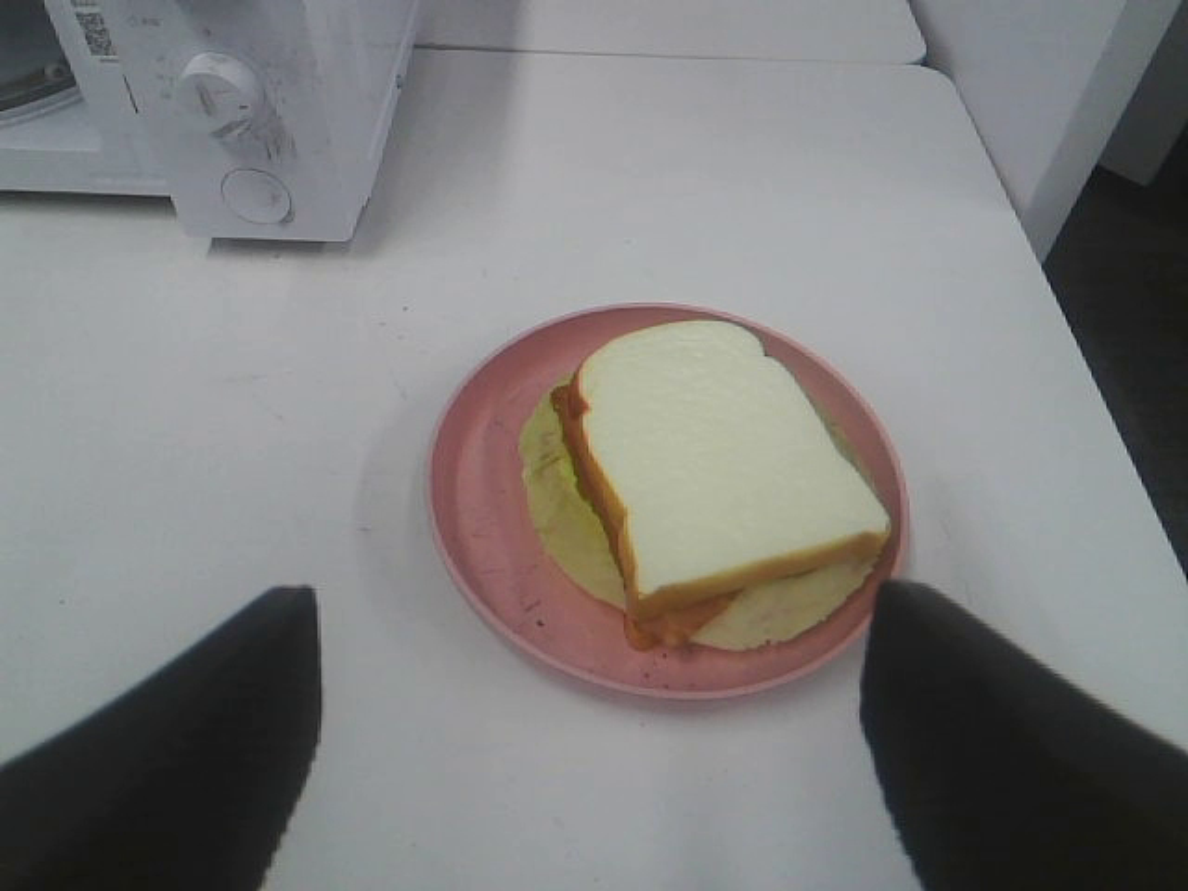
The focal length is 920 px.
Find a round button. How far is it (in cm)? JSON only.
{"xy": [257, 195], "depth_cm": 49.1}
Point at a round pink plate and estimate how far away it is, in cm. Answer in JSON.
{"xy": [509, 580], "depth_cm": 39.3}
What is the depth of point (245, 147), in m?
0.468
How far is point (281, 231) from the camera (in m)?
0.509
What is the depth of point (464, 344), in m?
0.492
